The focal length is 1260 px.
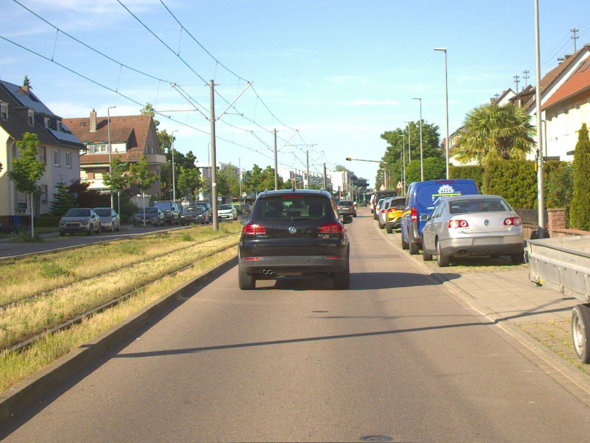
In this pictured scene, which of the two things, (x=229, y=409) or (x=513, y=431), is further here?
(x=229, y=409)

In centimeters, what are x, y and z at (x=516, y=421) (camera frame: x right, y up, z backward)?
(153, -137, -868)

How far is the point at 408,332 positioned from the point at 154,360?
351 centimetres

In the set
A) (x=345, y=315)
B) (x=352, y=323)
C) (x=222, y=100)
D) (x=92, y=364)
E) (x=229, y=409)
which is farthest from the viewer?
(x=222, y=100)

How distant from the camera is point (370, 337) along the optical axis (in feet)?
45.2

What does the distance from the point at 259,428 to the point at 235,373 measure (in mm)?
2633

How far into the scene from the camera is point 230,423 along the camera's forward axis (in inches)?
341

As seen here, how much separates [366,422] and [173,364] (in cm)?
344

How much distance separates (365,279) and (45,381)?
46.1ft

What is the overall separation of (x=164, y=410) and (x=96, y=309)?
28.5 feet

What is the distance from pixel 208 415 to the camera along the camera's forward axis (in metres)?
9.04

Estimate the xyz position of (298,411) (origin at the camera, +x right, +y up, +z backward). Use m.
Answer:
(0.02, -1.35, -9.03)

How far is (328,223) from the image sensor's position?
65.6 feet

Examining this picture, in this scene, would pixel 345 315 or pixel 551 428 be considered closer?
pixel 551 428

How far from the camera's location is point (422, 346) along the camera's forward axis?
13004mm

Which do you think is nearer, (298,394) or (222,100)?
(298,394)

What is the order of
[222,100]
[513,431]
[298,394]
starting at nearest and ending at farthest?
1. [513,431]
2. [298,394]
3. [222,100]

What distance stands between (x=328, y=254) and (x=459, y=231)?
6684 millimetres

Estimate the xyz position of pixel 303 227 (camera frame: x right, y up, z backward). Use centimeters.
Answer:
(14, -10, -1996)

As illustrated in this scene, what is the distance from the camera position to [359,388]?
10.3 meters

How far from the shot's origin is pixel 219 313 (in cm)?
1680

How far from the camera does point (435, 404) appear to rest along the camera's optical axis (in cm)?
941

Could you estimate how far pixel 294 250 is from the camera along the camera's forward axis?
19.9 m
